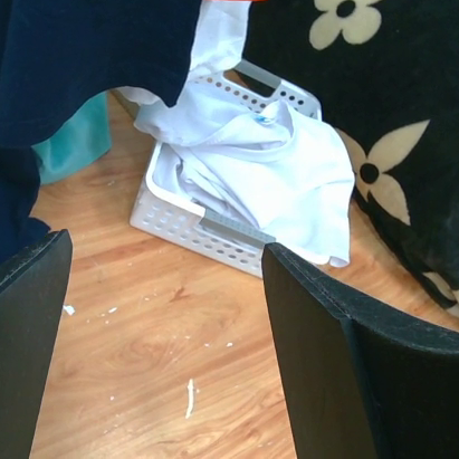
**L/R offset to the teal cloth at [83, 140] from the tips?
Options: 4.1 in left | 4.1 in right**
4.1 in left

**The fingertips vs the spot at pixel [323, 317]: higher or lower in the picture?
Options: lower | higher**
higher

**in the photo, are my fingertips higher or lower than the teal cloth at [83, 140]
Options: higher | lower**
lower

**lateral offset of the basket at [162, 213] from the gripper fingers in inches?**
0.3 in left.

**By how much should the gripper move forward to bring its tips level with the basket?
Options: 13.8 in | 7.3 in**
7.3 in

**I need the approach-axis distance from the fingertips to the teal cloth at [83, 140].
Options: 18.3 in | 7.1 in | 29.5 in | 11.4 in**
11.4 in

